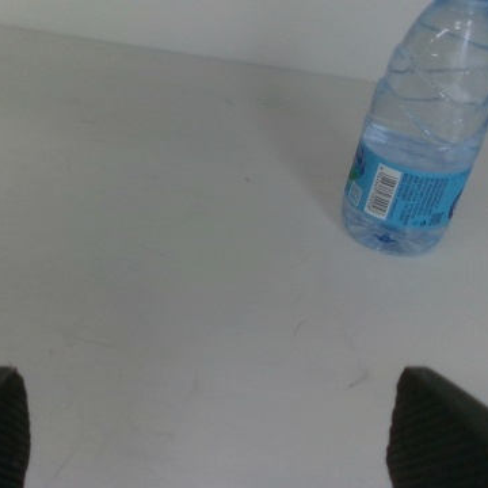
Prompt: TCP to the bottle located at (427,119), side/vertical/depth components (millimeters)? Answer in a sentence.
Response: Getting the fingertips onto the bottle located at (427,119) requires moving 122 mm to the right, 19 mm up and 226 mm forward.

